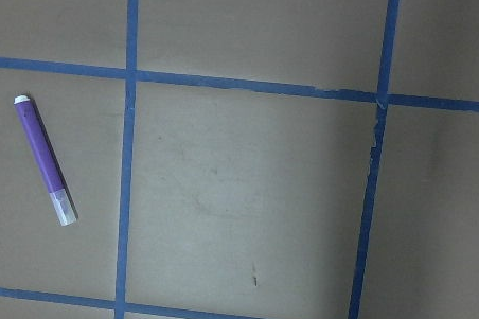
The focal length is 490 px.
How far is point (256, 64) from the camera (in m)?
0.462
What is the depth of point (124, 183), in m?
0.492
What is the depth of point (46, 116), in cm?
48.4
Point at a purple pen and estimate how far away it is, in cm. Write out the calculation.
Pixel: (25, 111)
Edge pixels: (20, 95), (69, 223)
Span in the image = √((69 - 20)² + (223 - 95)²) = 137 px
Physical span ≈ 13.3 cm
Distance from the camera = focal length · physical span / span in the image = 490 · 13.3 / 137 = 47.6 cm
